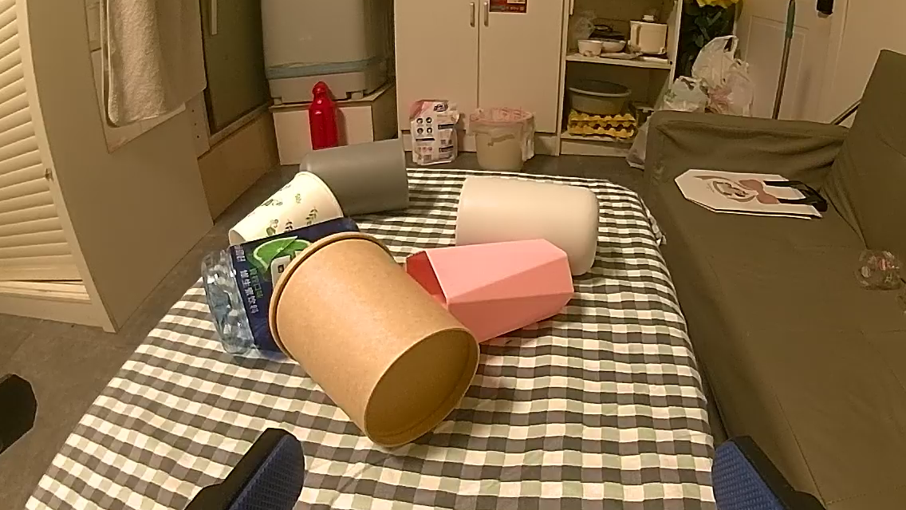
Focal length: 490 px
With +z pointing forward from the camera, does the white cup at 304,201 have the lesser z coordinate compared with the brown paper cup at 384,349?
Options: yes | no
no
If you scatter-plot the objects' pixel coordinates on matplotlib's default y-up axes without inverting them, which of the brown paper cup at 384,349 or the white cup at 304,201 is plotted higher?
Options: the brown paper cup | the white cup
the brown paper cup
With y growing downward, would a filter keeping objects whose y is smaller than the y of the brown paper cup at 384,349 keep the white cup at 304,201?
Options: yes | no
yes
